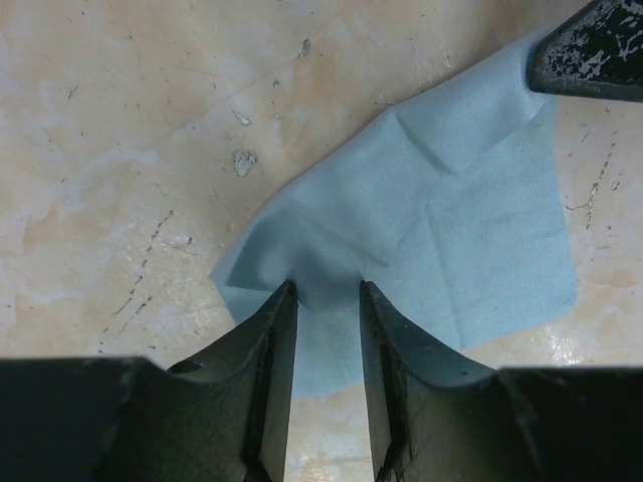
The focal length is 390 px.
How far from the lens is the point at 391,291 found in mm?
154

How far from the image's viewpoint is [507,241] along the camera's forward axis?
0.149m

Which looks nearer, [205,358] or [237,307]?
[205,358]

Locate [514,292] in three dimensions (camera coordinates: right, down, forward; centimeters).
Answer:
(7.5, 2.0, 15.5)

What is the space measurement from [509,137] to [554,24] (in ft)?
0.122

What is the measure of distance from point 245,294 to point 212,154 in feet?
0.178

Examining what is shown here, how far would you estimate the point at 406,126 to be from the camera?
0.132 m

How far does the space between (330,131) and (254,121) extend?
26 mm

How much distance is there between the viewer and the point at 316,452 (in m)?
0.173

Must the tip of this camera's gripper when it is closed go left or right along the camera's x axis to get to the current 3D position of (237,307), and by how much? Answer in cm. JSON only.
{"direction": "left", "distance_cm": 3.6}

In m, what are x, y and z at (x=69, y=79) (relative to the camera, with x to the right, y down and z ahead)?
(-0.087, -0.055, 0.131)

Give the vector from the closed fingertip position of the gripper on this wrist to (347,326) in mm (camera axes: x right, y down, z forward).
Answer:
(7, 15, 8)

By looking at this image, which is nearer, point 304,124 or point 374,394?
point 374,394

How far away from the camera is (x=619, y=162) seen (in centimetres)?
14.3

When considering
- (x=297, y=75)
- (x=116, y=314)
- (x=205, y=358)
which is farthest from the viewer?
(x=116, y=314)

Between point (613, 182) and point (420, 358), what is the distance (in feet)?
0.392

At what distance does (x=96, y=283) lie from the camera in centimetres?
15.0

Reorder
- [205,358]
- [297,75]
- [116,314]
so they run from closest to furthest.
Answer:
1. [205,358]
2. [297,75]
3. [116,314]

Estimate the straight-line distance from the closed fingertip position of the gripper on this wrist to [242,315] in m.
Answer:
0.036

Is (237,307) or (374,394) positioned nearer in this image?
(374,394)

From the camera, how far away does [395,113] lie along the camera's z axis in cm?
13.3

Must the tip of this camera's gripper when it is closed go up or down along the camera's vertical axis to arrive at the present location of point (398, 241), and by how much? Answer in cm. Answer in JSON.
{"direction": "up", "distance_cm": 1.9}

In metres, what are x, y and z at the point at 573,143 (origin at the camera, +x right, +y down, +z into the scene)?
(0.089, -0.036, 0.140)

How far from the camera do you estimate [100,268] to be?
14.8 centimetres

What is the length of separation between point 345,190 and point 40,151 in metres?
0.108

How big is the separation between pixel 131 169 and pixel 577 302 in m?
0.179

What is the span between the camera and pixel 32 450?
0.098 feet
